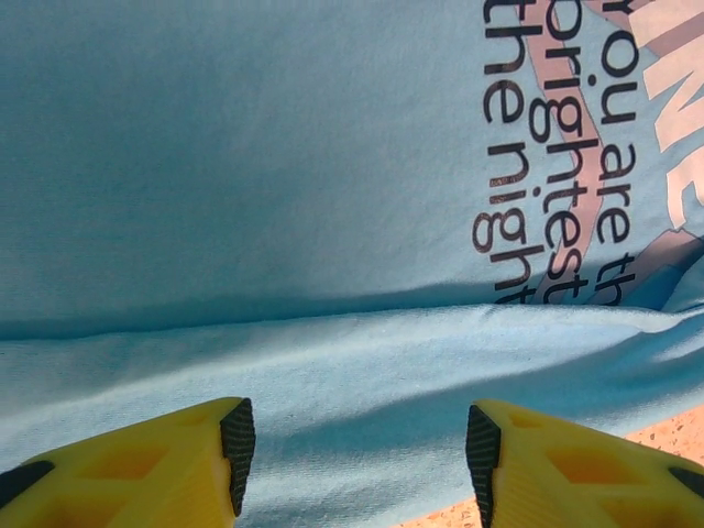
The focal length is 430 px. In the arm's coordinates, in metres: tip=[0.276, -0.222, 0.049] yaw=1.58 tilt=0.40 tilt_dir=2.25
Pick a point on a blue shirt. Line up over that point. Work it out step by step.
Blue shirt: pixel (254, 164)
Spot straight below the gripper: (319, 352)
Offset right in the image ≈ -0.016 m
Offset up in the image ≈ 0.055 m
Image right, in the arm's axes = (cos(yaw), sin(yaw)) = (cos(1.58), sin(1.58)) = (-0.009, 1.000)
Image up, in the arm's axes = (-sin(yaw), cos(yaw)) = (-1.000, -0.009)
Move = offset right × image right + offset up × image up = -0.016 × (-0.009, 1.000) + 0.055 × (-1.000, -0.009) = (-0.055, -0.016) m
Target = tip + move = (0.276, -0.222) + (-0.055, -0.016) = (0.221, -0.238) m
Length of the move = √((-0.055)² + (-0.016)²) = 0.057 m
Lined up before moving (within 0.02 m)? 0.057 ≥ 0.02, so no
